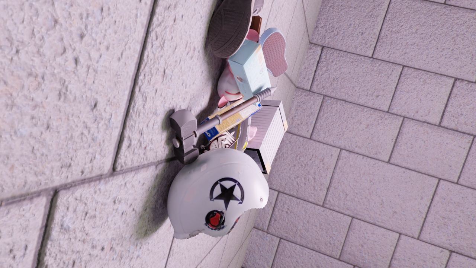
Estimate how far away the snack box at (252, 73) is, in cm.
87.8
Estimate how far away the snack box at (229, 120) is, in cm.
96.0
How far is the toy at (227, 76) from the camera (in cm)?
94.8
